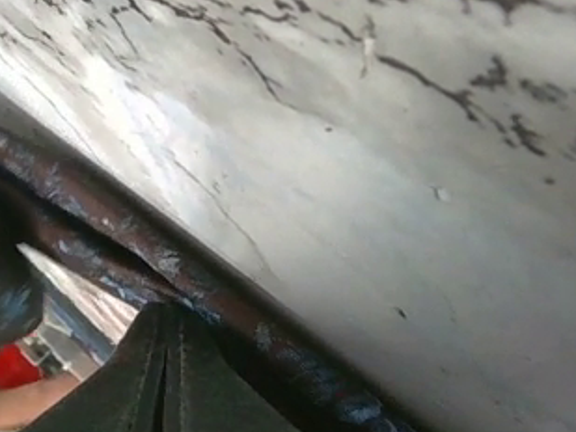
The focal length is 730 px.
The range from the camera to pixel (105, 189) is 13 centimeters.
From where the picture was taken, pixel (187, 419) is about 8 centimeters away.
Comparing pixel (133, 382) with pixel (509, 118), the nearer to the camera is pixel (509, 118).
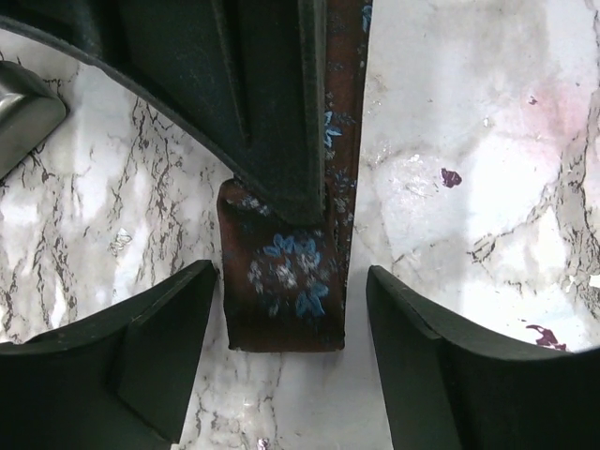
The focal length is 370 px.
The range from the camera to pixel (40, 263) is 15 centimeters.
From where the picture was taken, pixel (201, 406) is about 15 centimeters away.
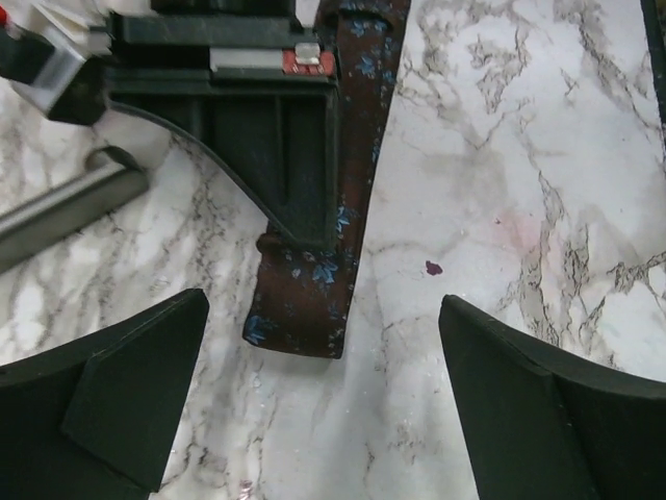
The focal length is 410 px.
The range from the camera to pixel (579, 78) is 28 centimeters.
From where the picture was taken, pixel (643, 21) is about 31 centimeters away.
